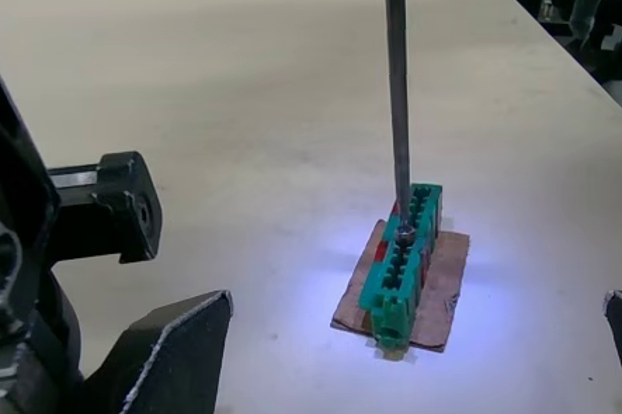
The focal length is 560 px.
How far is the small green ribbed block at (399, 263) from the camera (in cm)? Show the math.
Physical size ≈ 1.2 cm
Opposite edges: (375, 257), (425, 270)
Apparent size = sqrt((425 - 375)^2 + (270 - 257)^2) = 52 px
Distance = focal length * physical size / apparent size = 560 * 1.2 / 52 = 12.9 cm
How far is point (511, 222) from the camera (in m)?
0.155
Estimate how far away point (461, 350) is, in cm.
12.4
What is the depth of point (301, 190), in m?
0.167
